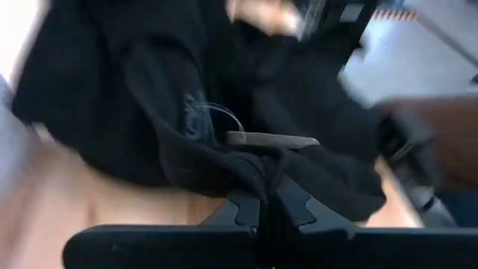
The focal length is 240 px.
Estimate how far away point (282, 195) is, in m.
0.076
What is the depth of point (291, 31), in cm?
45.2
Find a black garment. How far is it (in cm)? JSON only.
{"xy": [169, 40], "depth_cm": 17.1}
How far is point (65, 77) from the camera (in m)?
0.172
